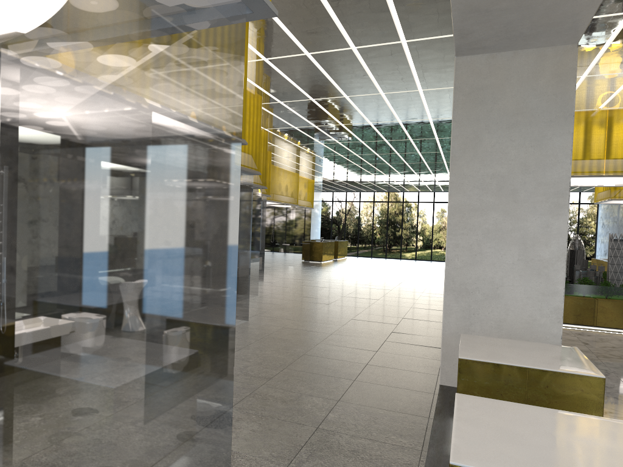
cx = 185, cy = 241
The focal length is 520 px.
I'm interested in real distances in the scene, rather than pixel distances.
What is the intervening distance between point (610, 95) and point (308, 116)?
7.23 metres

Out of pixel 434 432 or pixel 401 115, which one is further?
pixel 401 115

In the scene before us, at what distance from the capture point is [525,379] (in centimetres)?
543

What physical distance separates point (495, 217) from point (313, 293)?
11993 mm

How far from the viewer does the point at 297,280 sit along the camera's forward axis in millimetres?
24481

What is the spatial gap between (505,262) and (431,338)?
4651 mm

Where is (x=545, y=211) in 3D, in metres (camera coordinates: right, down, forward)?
(5.45, -0.45, 7.86)

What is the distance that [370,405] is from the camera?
294 inches

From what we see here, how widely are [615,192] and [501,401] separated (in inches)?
948

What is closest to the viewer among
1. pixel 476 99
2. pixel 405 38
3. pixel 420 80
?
pixel 476 99

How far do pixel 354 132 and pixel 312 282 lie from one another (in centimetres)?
812

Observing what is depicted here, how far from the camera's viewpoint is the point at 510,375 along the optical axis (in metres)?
5.49

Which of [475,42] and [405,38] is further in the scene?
[405,38]

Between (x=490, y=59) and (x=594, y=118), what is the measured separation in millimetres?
8321

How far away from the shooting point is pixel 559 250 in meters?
7.78

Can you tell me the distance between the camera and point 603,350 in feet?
38.0

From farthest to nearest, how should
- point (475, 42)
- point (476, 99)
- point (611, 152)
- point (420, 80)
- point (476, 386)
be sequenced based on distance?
1. point (611, 152)
2. point (420, 80)
3. point (476, 99)
4. point (475, 42)
5. point (476, 386)

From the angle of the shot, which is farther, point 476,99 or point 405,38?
point 405,38

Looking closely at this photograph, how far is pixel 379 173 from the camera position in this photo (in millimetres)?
31132

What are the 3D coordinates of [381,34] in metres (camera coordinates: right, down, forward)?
(3.39, -3.58, 8.96)

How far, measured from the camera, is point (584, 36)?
28.7 feet

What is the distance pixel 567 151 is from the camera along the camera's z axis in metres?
7.72

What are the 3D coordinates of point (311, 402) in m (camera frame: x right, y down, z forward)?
(1.82, 2.33, 7.50)
